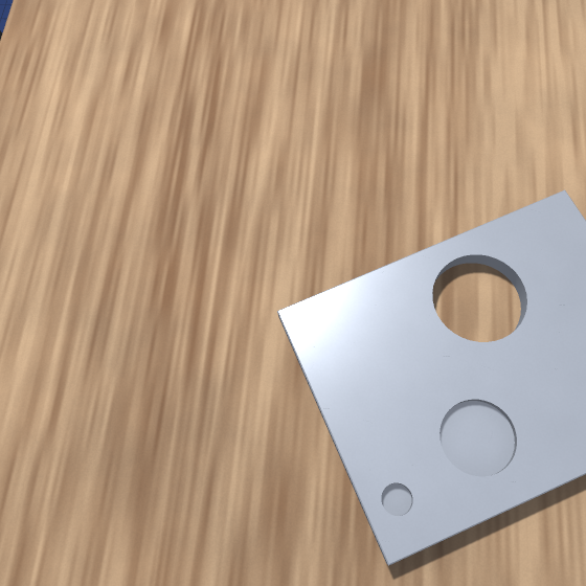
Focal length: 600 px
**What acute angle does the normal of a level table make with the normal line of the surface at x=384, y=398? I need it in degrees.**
0°

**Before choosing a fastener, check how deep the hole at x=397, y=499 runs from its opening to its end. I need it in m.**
0.004 m

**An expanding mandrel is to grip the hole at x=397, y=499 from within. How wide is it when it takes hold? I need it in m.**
0.012 m

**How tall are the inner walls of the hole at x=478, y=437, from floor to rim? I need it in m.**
0.003 m

